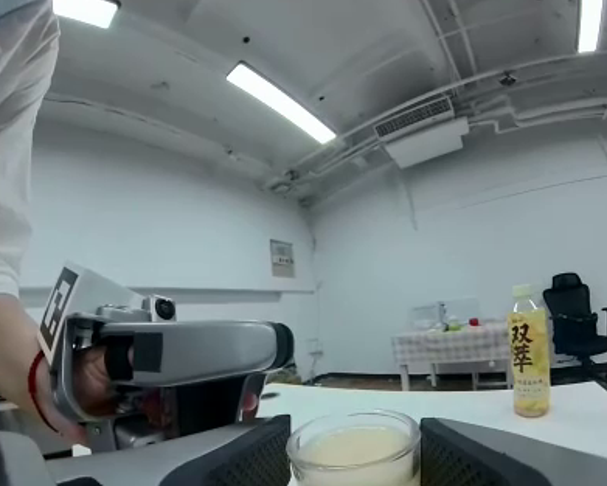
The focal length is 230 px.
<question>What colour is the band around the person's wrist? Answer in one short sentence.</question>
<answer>The band around the wrist is red.</answer>
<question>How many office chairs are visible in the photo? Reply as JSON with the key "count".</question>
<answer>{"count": 1}</answer>
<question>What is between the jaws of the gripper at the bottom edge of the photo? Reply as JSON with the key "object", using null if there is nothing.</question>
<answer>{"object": "clear glass cup with a pale, creamy substance inside"}</answer>
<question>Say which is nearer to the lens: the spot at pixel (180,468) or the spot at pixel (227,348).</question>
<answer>Between the spot at pixel (180,468) and the spot at pixel (227,348), the one more in the foreground is the spot at pixel (180,468).</answer>
